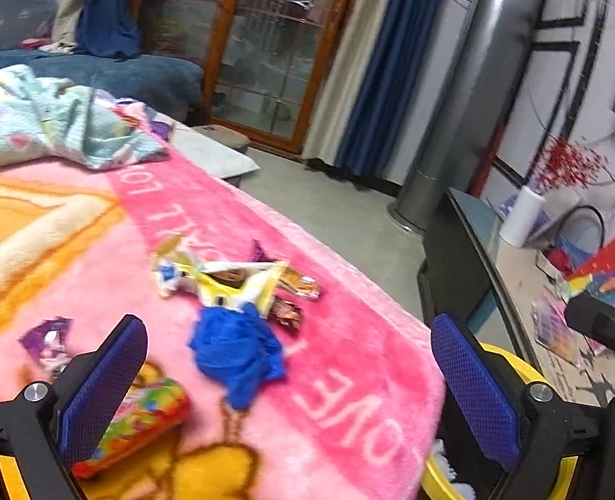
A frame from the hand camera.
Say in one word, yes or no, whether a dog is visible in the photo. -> No
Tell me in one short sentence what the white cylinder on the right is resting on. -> The white cylinder is standing on the cluttered table.
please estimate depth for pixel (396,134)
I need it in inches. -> 81.2 inches.
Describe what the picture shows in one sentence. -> A gripper's two jaws reach over a bed with a pink patterned blanket holding wrappers and a crumpled blue item, with curtains, a glass-doored cabinet and a cluttered table in the room beyond.
